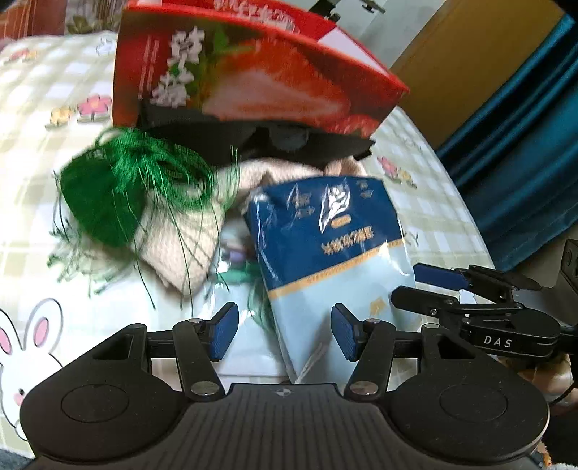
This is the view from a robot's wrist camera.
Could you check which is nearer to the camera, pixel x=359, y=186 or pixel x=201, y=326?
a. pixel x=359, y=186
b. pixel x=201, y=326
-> b
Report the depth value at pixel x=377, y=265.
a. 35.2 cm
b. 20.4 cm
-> b
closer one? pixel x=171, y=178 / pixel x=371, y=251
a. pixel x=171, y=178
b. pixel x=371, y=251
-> a
